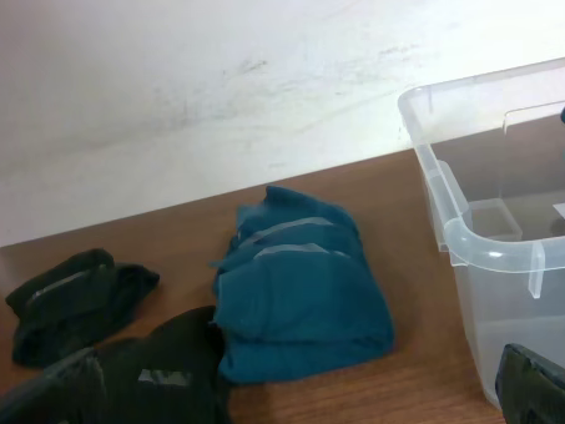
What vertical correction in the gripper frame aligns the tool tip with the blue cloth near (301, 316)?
The TCP, moving up or down in the gripper's own frame to center on the blue cloth near (301, 316), needs to go 104 mm down.
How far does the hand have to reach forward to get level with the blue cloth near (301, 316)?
The blue cloth near (301, 316): 150 mm.
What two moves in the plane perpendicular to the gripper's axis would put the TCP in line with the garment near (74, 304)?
To line the gripper up with the garment near (74, 304) in its own frame, it should move 224 mm left and 169 mm down.
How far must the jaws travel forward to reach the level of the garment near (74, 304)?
245 mm or so.
